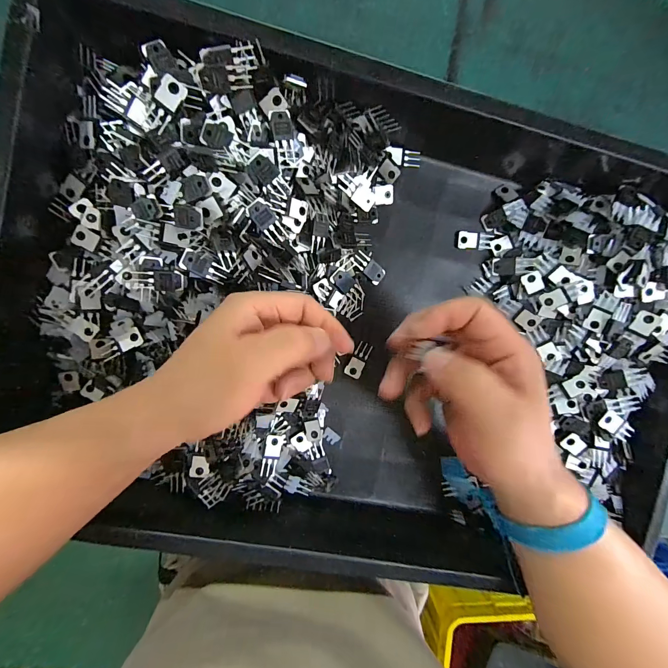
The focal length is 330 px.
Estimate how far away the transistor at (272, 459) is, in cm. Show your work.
Edge pixels: (276, 434), (267, 478)
True span ≈ 3.9 cm
Span in pixels = sqrt((276 - 267)^2 + (478 - 434)^2) = 45 px
Depth = focal length * true span / span in pixels = 330 * 3.9 / 45 = 28.6 cm
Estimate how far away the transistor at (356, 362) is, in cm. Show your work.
Edge pixels: (367, 342), (349, 377)
True span ≈ 3.7 cm
Span in pixels = sqrt((367 - 349)^2 + (377 - 342)^2) = 39 px
Depth = focal length * true span / span in pixels = 330 * 3.7 / 39 = 31.3 cm
